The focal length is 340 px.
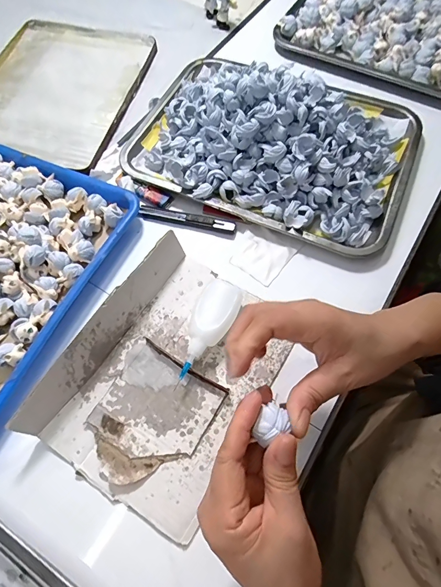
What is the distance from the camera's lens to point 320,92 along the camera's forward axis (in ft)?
1.24

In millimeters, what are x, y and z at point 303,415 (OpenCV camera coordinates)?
(53, 78, 220)

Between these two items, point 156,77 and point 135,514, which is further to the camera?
point 156,77

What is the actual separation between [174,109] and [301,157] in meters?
0.19

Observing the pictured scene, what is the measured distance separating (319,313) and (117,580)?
26.2cm

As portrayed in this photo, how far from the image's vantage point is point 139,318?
36.6 cm

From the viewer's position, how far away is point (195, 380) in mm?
337

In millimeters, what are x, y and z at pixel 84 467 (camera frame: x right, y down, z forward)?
(-123, 157, 309)

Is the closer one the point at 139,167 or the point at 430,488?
the point at 430,488

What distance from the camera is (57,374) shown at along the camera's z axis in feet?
1.00

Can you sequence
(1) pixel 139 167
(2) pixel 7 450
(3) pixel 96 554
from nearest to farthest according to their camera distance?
(3) pixel 96 554 < (2) pixel 7 450 < (1) pixel 139 167

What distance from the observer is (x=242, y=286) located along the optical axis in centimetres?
38.8

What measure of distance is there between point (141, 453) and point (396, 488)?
0.21 metres

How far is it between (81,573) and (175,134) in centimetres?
47.5

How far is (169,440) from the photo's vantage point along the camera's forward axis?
1.035 feet

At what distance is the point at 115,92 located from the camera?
1.632 feet

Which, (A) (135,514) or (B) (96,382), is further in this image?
(B) (96,382)

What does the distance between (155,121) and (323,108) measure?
0.741 ft

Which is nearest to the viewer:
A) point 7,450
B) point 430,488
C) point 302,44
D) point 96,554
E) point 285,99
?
point 430,488

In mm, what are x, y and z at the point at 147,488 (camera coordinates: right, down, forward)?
(-64, 172, 302)

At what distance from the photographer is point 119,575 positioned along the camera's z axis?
273mm

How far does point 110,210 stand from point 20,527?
31.3cm

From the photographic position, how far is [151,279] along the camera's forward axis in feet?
1.19
